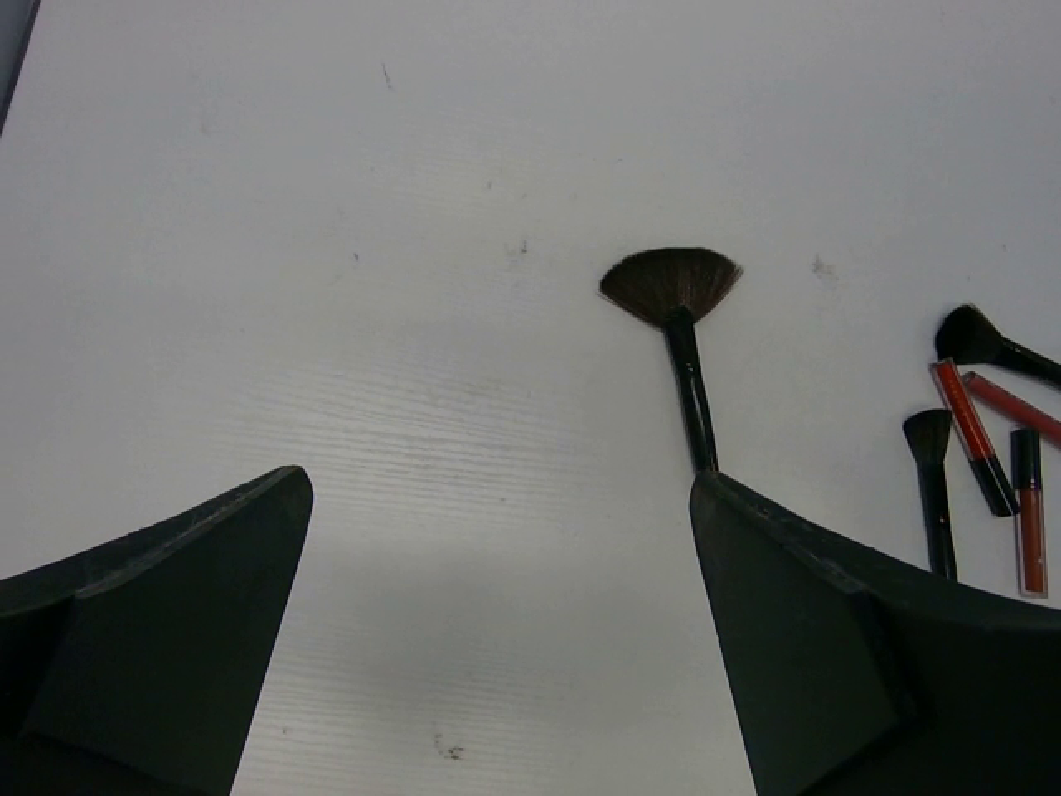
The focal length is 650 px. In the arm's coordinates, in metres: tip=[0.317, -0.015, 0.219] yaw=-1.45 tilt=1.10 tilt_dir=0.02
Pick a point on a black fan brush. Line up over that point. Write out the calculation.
Black fan brush: pixel (967, 339)
Going straight down, the gripper lands at: (445, 519)
Offset right in the image ≈ 0.321 m
Offset up in the image ≈ 0.113 m
Image right, in the arm's axes = (cos(yaw), sin(yaw)) = (cos(-1.45), sin(-1.45)) = (0.121, -0.993)
Image up, in the arm's axes = (-sin(yaw), cos(yaw)) = (0.993, 0.121)
Move = offset right × image right + offset up × image up = 0.321 × (0.121, -0.993) + 0.113 × (0.993, 0.121) = (0.151, -0.305) m
Goal = tip + move = (0.317, -0.015) + (0.151, -0.305) = (0.468, -0.320) m
Length of the move = √(0.151² + (-0.305)²) = 0.340 m
Lined up before the move (within 0.02 m)? 0.340 ≥ 0.02, so no
